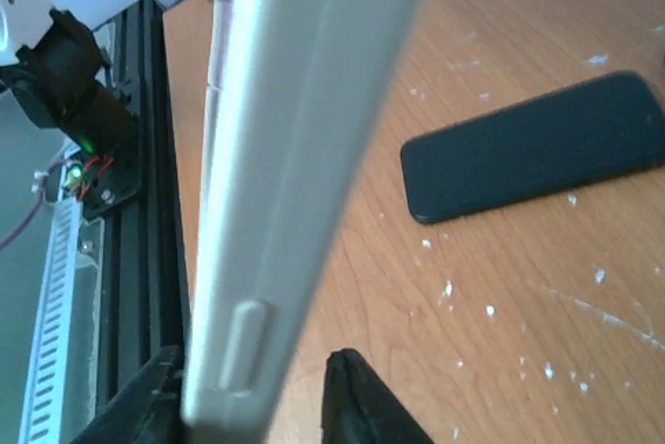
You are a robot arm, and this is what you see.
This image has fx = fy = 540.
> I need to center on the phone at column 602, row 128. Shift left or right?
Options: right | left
right
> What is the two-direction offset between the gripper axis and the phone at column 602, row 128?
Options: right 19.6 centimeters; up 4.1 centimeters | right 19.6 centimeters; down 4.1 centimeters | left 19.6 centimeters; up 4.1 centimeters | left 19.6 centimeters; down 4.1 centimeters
right 19.6 centimeters; down 4.1 centimeters
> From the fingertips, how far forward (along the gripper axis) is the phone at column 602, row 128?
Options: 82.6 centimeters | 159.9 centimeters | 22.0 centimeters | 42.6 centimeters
22.0 centimeters
